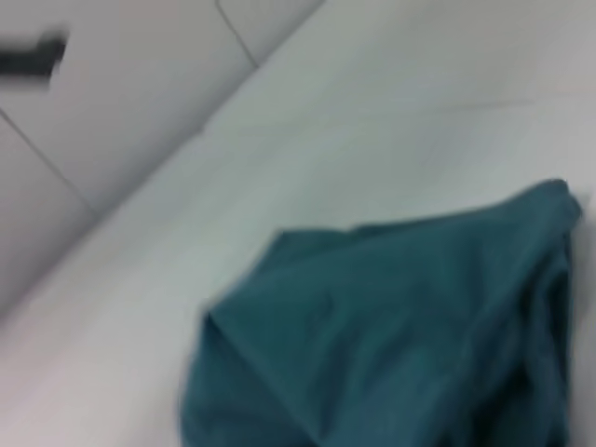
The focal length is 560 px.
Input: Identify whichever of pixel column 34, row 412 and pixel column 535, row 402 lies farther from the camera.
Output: Pixel column 34, row 412.
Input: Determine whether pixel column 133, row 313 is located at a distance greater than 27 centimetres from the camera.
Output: Yes.
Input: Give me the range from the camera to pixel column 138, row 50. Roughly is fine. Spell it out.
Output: Ninety-six centimetres.
